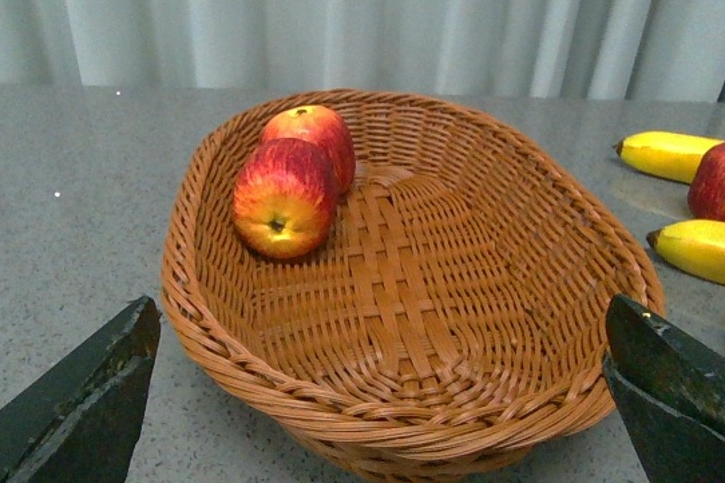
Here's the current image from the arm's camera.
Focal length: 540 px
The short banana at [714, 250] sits 0.343 m from the gripper's fingertips.
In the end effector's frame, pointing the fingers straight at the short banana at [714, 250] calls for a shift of 0.244 m to the right and 0.134 m down.
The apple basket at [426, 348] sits 0.188 m from the gripper's fingertips.
